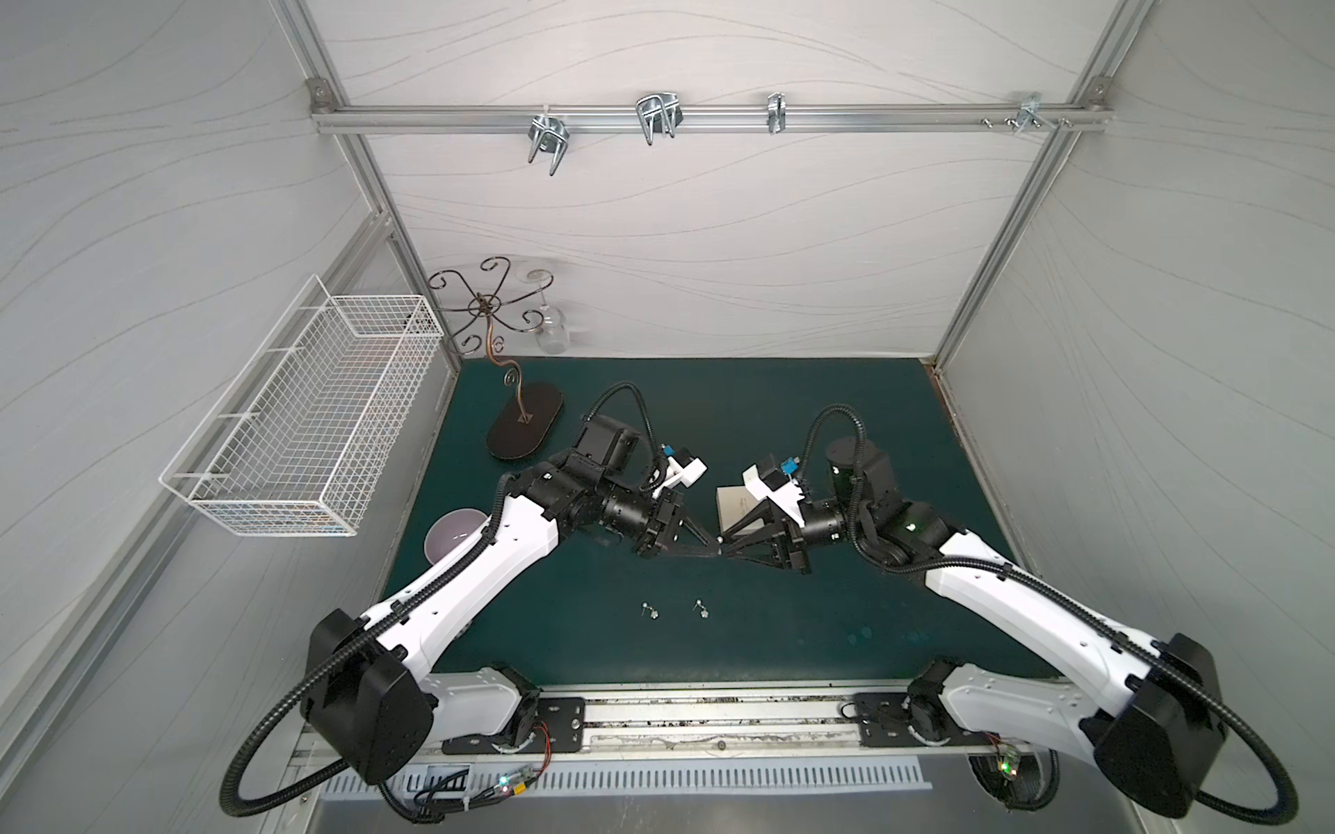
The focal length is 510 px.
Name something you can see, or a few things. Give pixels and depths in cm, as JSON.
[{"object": "clear glass cup", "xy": [551, 331], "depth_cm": 104.1}, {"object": "white wire basket", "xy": [297, 445], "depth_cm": 69.2}, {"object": "black metal jewelry stand", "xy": [512, 438], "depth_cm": 107.3}, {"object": "aluminium crossbar rail", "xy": [324, 118], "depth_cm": 78.3}, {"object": "white vented cable duct", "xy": [417, 780], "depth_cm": 70.9}]
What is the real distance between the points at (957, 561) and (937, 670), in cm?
25.5
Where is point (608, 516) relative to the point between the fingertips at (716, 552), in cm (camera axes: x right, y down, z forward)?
-13.5, -5.1, -2.8
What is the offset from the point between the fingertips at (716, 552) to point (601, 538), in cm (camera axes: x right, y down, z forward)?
-14.2, -2.8, -4.0
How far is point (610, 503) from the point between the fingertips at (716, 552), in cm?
15.1
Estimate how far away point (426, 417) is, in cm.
114.2
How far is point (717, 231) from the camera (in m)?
1.019
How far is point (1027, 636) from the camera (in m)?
0.478
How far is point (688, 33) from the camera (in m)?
0.755
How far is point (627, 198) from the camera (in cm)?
95.9
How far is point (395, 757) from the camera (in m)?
0.417
